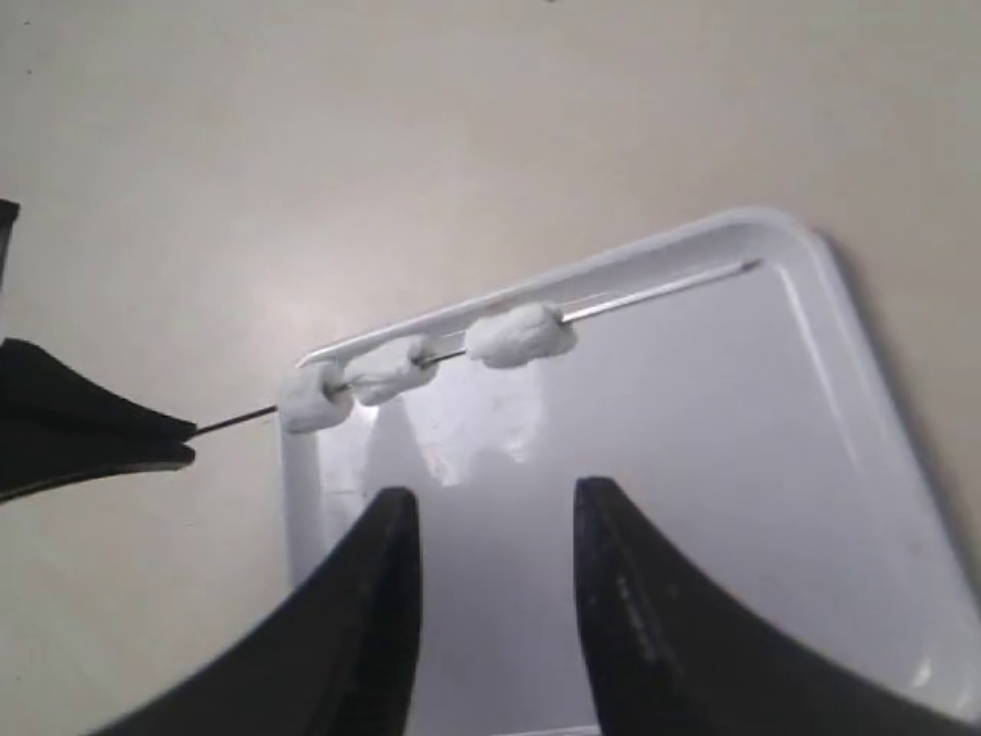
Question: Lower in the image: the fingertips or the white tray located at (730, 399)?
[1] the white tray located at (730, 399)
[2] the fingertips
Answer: 2

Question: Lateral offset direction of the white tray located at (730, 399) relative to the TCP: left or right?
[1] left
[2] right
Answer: 2

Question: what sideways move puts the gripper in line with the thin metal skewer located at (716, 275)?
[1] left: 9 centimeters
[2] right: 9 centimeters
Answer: 2

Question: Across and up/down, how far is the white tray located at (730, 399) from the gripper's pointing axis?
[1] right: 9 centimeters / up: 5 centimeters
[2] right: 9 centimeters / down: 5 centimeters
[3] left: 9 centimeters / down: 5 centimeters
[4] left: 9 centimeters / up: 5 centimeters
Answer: 2

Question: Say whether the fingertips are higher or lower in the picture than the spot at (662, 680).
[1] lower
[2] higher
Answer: 2

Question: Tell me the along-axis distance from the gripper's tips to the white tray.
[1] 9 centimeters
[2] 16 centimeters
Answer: 2

